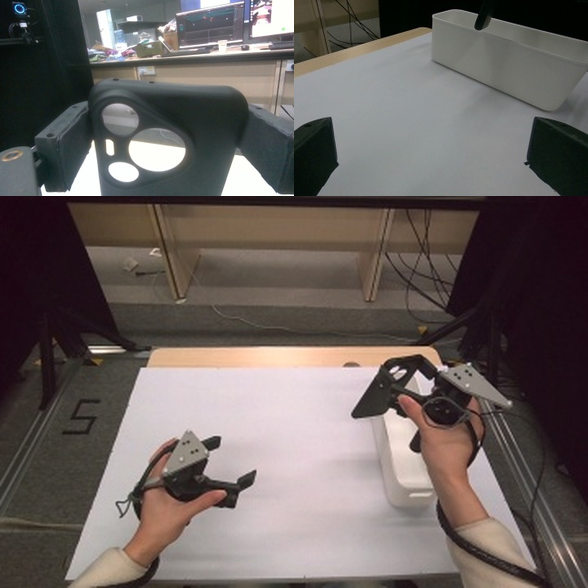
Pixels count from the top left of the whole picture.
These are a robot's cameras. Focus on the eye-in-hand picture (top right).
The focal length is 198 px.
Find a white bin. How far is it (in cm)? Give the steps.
Position in the image: (514, 58)
Opposite edges: (432, 16), (578, 81)
Size in pixels = sqrt((578 - 432)^2 + (81 - 16)^2) = 160 px
Physical size: about 26.6 cm
Depth = focal length * physical size / size in pixels = 198 * 26.6 / 160 = 32.9 cm
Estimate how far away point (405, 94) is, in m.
0.347
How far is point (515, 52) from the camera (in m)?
0.312
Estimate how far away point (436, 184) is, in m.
0.218
